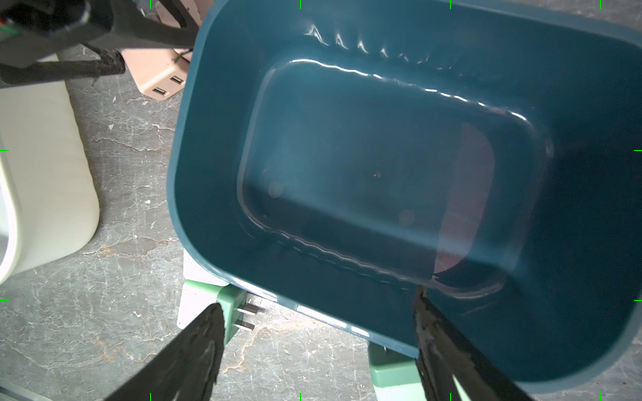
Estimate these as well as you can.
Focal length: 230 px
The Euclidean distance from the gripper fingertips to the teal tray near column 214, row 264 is 7.1 cm.
